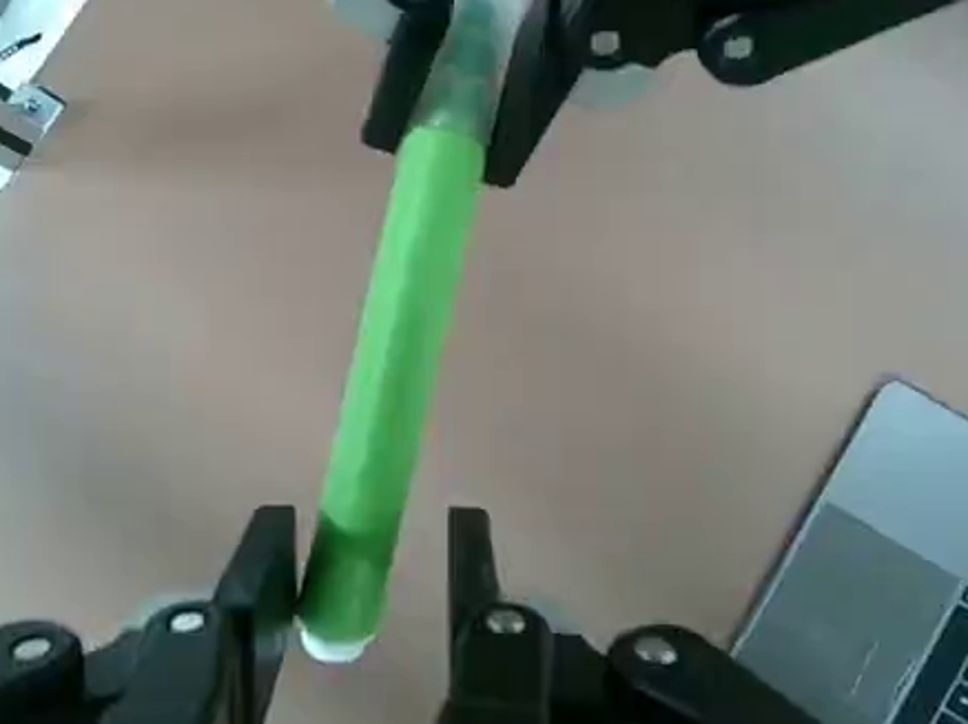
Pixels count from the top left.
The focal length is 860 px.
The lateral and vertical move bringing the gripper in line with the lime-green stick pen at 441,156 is 0.5 inches right and 2.8 inches up.
